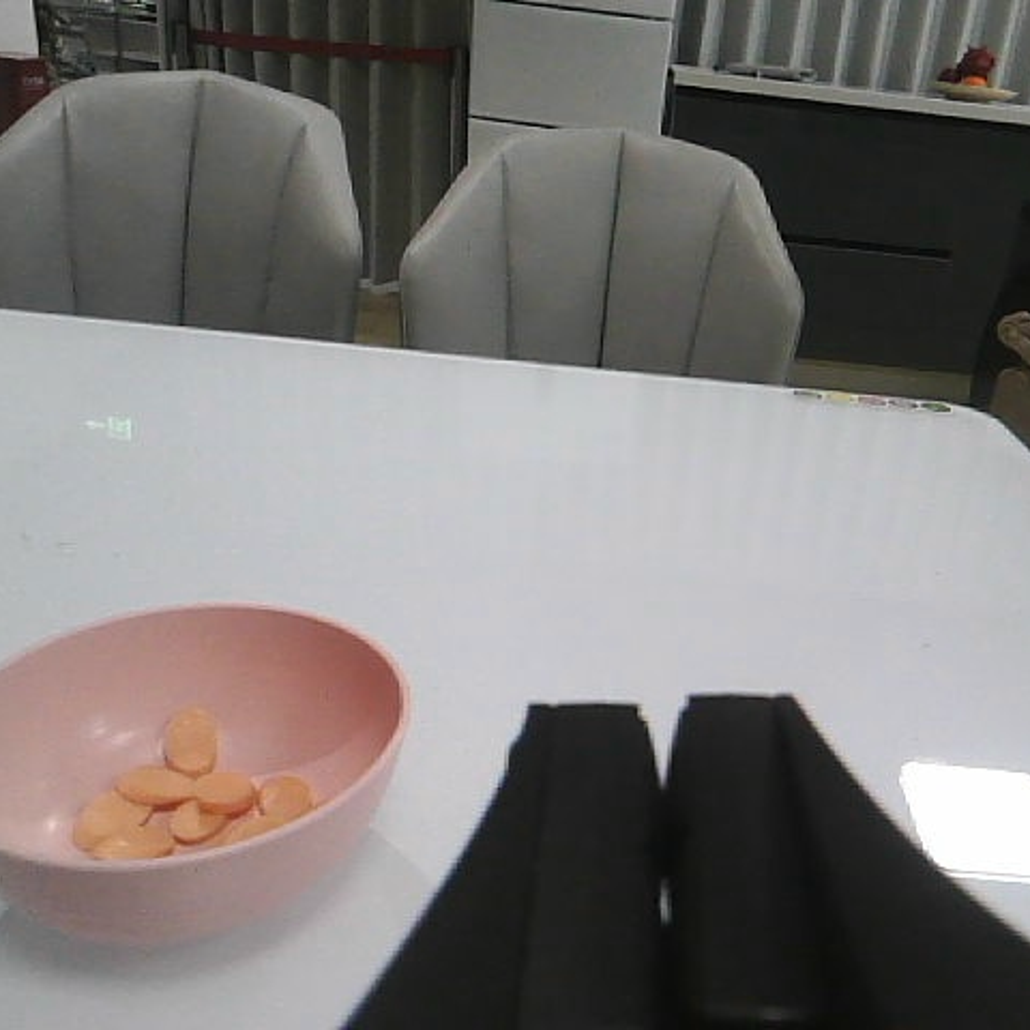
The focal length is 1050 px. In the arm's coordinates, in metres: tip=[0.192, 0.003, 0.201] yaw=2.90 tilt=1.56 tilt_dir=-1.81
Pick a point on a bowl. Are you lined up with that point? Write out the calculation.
Bowl: pixel (307, 698)
Where the gripper would land if lowered straight down: (664, 780)
Gap right in the picture ≈ -0.120 m
Gap up in the picture ≈ 0.240 m
Picture right, in the arm's axes = (cos(yaw), sin(yaw)) = (cos(2.90), sin(2.90)) = (-0.971, 0.239)
Picture up, in the arm's axes = (-sin(yaw), cos(yaw)) = (-0.239, -0.971)
Move = gap right × picture right + gap up × picture up = -0.120 × (-0.971, 0.239) + 0.240 × (-0.239, -0.971) = (0.059, -0.262) m
Goal = tip + move = (0.192, 0.003) + (0.059, -0.262) = (0.251, -0.259) m
Distance to move = √(0.059² + (-0.262)²) = 0.269 m
Lined up (within 0.02 m)? 0.269 ≥ 0.02, so no
